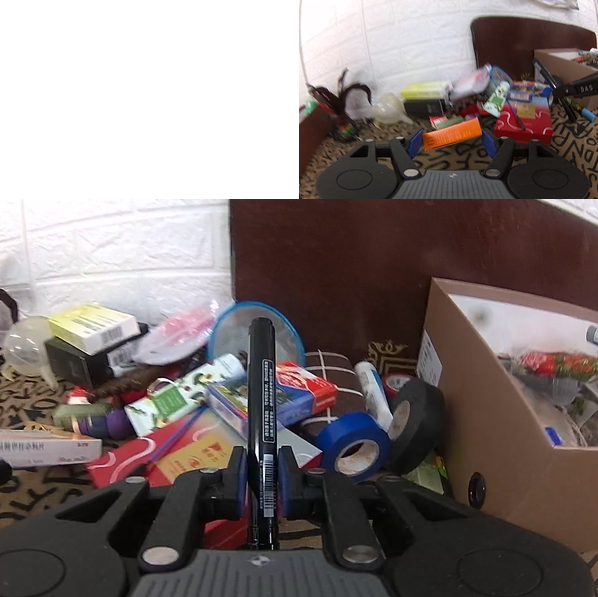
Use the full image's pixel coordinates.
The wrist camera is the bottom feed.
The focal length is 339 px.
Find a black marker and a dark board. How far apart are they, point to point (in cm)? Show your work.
Black marker: at (260, 394), depth ≈ 15.1 cm
Dark board: at (347, 248), depth ≈ 33.0 cm
Difference in the image plane ≈ 16.9 cm
Depth difference = 33.0 - 15.1 = 17.9 cm
Distance = √(difference in the image plane² + depth difference²) = √(16.9² + 17.9²) = 24.6 cm
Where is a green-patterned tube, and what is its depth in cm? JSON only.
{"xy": [175, 403], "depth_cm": 26.3}
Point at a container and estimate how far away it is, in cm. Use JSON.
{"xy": [506, 430], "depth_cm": 15.5}
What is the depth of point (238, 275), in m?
0.366
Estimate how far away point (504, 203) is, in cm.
26.5
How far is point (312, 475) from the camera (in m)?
0.100
